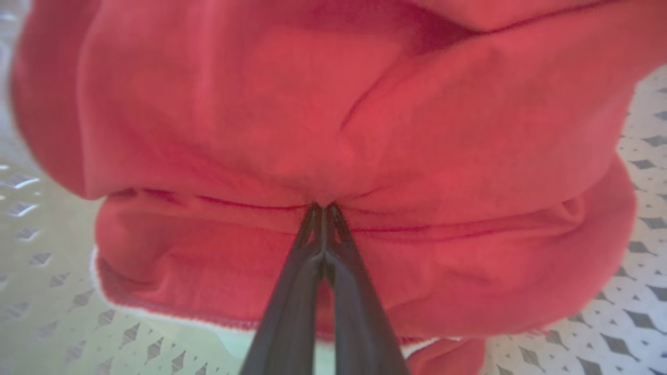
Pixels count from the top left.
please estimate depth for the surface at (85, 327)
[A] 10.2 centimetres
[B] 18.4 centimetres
A
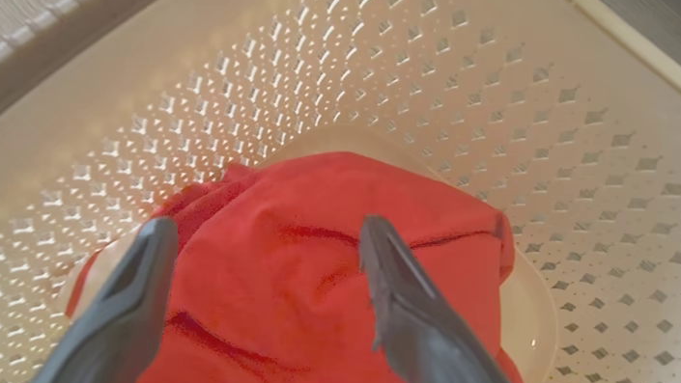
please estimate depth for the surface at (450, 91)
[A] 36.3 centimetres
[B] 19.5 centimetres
B
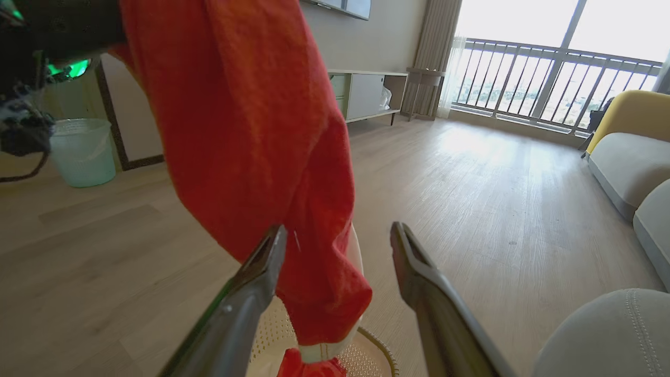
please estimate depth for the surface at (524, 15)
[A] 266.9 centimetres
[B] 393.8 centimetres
A
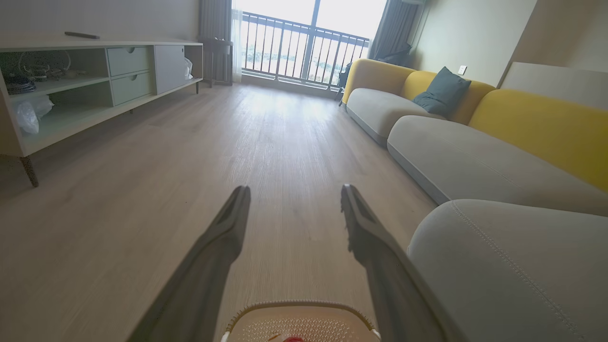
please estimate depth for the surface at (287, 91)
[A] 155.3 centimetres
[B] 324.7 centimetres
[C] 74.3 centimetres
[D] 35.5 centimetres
B
